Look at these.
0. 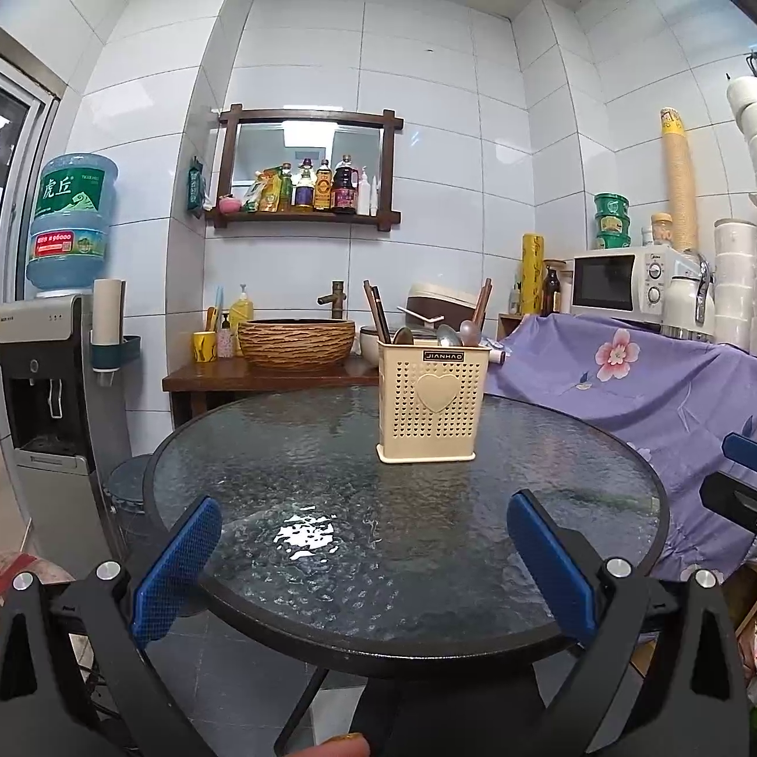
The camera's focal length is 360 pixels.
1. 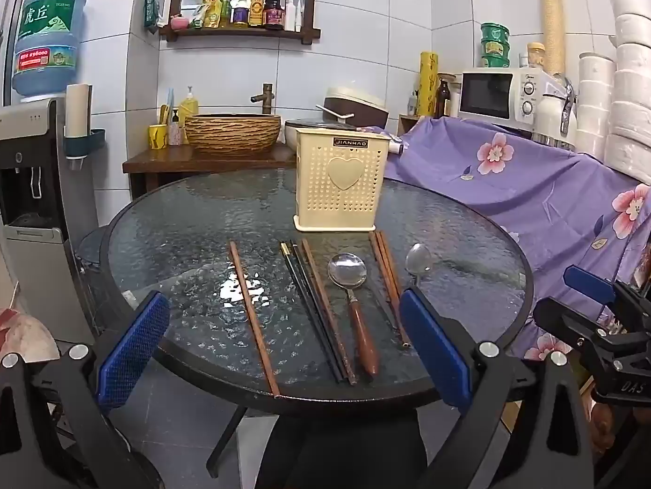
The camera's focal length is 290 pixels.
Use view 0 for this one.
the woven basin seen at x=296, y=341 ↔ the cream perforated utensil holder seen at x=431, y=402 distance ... 63.6 centimeters
